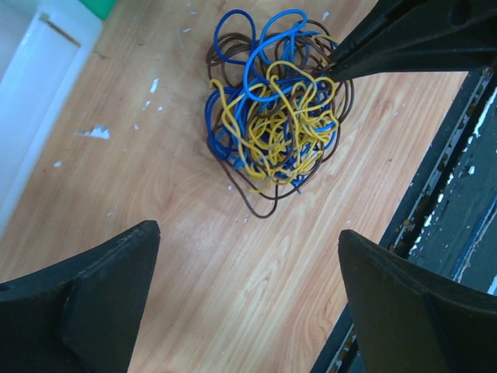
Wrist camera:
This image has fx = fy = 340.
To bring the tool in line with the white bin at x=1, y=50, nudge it left.
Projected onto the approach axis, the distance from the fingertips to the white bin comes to 8 cm.
